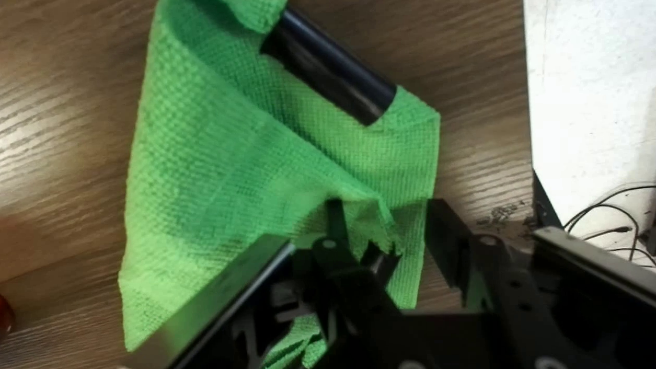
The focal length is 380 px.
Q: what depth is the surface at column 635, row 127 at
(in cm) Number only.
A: 93.3
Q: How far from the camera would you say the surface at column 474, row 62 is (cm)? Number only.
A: 14.1
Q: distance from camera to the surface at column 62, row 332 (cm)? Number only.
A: 22.3
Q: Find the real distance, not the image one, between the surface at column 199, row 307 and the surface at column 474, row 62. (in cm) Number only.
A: 12.3
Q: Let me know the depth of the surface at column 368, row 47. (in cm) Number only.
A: 13.8
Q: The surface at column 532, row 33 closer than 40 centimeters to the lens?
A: no
